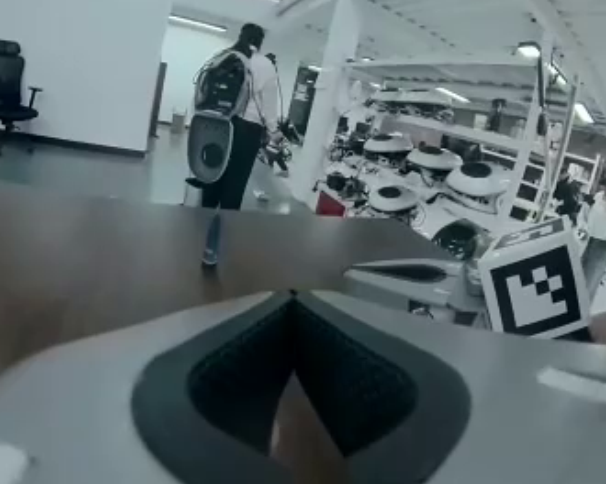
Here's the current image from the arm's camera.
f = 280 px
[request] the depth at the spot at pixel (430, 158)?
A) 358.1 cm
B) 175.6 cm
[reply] B) 175.6 cm
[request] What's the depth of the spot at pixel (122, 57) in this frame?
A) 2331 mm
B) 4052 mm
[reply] A) 2331 mm
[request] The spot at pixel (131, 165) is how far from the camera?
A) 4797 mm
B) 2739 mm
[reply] B) 2739 mm
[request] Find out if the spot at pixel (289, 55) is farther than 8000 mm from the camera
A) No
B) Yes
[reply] A) No
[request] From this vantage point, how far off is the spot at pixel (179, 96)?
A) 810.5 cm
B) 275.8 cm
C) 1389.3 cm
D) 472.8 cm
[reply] D) 472.8 cm
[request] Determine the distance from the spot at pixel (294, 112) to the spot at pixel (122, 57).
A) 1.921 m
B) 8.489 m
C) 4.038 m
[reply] C) 4.038 m
